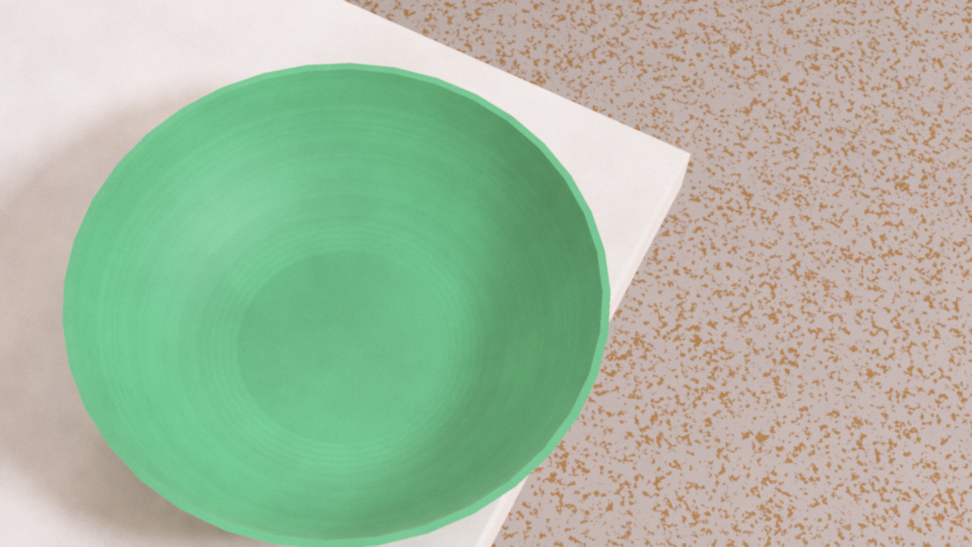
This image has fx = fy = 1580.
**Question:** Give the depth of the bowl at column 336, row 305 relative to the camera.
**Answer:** 0.613 m

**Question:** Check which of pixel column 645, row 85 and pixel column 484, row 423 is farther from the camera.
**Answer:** pixel column 645, row 85

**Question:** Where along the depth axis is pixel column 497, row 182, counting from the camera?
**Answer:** 0.612 m

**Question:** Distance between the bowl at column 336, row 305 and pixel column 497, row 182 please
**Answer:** 0.078 m

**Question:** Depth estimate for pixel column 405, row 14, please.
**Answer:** 1.760 m

